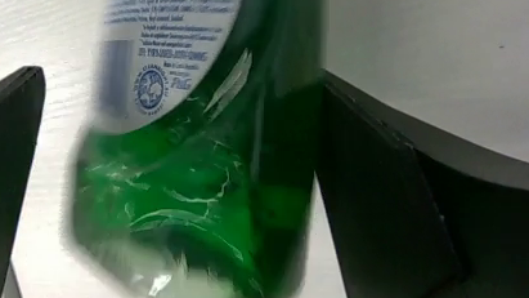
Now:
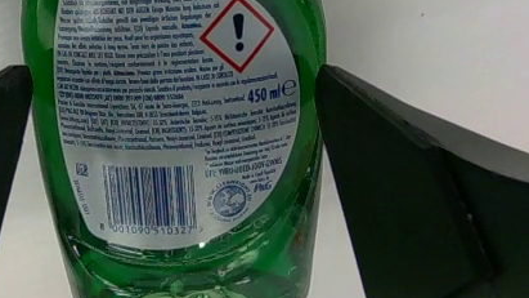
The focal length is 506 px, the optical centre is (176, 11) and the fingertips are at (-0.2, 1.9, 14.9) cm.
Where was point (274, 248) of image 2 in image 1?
[197, 182]
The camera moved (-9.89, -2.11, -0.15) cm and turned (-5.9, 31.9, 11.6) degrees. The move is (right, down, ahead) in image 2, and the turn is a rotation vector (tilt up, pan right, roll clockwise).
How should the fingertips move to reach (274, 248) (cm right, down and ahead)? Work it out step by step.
Match in image 1: (197, 182)
Lens distortion: small
Without the rotation = (197, 182) rotated by (5.9, -31.9, -11.6) degrees = (-69, 165)
Disparity in x = -69 - 274 = -343 px
Pixels from centre = -69 - 176 = -245 px
Depth = (focal length × move right - pixels from centre × move ahead) / disparity = (506 × (-9.89) - (-245) × (-0.15)) / (-343) = (-5004.34 - 36.75) / (-343) = -5041.09 / (-343) = 14.7 cm
Right of the camera = (x - centre x) × depth / focal length = (274 - 176) × 14.7 / 506 = 2.8 cm
Down from the camera = (y - centre y) × depth / focal length = (248 - 11) × 14.7 / 506 = 6.9 cm
From the fingertips = (right, down, depth) - fingertips = (2.8, 6.9, 14.7) - (-0.2, 1.9, 14.9) = (3.0, 5.0, -0.2) cm
If I closed now, would that point be between the fingertips? no
